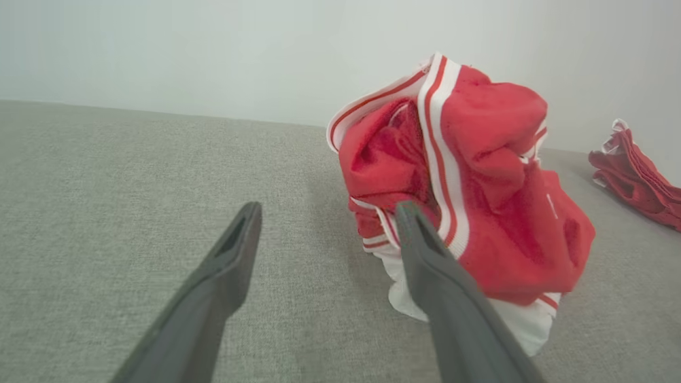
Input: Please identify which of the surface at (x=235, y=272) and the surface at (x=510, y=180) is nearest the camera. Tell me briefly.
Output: The surface at (x=235, y=272) is closest.
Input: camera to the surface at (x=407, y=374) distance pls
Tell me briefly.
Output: About 167 mm from the camera.
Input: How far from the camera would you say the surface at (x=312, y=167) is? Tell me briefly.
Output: Somewhere near 307 mm.
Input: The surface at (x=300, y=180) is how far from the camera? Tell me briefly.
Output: Somewhere near 281 mm.
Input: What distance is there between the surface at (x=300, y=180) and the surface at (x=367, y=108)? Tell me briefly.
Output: Around 93 mm, point to point.
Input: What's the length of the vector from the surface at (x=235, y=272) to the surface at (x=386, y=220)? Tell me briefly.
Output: Somewhere around 112 mm.
